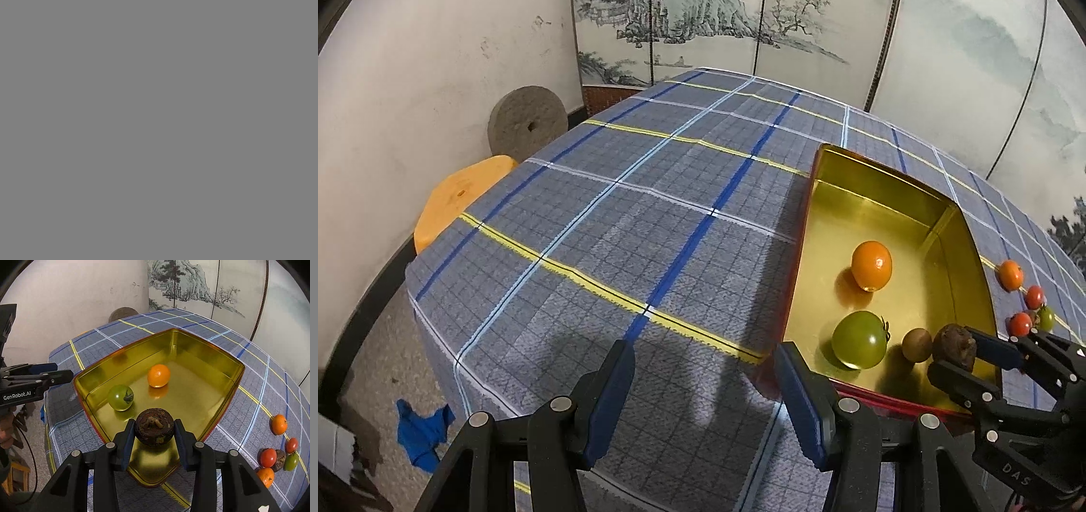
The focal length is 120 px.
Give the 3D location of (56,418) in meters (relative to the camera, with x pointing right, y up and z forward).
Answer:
(-0.168, -0.046, 0.151)

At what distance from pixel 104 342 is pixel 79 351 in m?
0.077

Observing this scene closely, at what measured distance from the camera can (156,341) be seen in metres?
0.228

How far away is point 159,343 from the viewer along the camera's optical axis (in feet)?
0.771

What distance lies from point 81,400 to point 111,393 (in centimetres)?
4.2

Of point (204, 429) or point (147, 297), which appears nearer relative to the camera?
point (204, 429)

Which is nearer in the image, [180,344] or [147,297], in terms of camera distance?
[180,344]

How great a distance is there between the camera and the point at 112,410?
0.168 metres

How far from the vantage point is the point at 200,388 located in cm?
19.3

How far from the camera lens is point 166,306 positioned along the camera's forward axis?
3.902 feet

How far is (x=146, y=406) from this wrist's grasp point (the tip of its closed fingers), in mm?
48

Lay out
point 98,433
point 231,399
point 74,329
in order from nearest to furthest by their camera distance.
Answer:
point 98,433, point 231,399, point 74,329

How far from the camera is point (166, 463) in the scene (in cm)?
12.4

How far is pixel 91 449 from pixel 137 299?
1795 millimetres

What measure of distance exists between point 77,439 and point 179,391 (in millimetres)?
176

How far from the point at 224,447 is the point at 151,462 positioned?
10.0 cm

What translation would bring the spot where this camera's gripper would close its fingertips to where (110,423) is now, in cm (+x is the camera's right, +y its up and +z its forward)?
(-6.2, -0.8, 2.6)

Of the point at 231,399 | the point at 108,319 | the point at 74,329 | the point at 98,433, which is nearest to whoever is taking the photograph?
the point at 98,433

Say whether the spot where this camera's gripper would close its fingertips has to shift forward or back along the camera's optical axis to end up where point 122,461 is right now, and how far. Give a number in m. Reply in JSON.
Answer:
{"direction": "back", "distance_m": 0.065}

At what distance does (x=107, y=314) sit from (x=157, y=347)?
4.824ft

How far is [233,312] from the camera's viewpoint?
1.948 ft

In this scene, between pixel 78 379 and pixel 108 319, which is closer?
pixel 78 379

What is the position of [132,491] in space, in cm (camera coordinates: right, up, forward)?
(-2.5, -11.6, 10.1)

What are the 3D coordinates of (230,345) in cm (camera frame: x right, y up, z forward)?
(24.3, 14.8, 30.0)

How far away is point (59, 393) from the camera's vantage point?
0.186m

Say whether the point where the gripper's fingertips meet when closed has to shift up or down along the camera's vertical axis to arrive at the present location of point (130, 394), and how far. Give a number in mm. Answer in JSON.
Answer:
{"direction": "up", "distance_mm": 33}

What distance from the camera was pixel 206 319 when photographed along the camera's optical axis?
44.5 centimetres
